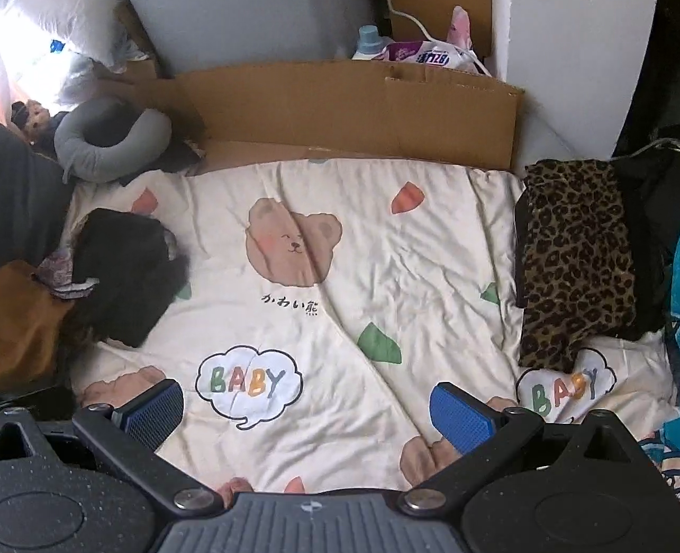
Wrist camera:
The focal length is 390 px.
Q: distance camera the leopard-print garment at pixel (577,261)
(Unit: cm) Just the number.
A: 53.2
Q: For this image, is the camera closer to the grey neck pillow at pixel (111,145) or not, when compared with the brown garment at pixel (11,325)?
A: no
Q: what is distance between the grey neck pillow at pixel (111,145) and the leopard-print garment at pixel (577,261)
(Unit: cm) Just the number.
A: 101.1
